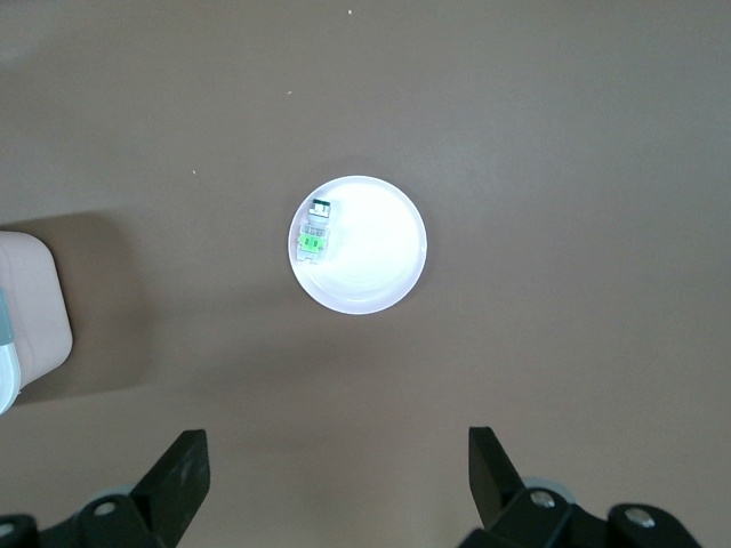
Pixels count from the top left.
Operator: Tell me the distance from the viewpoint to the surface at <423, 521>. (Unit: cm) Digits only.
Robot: 66.0
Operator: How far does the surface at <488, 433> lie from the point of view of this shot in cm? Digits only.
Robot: 13.8
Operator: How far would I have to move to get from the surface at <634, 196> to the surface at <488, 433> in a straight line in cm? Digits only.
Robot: 57.8
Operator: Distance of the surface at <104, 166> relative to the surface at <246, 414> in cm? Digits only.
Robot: 40.1
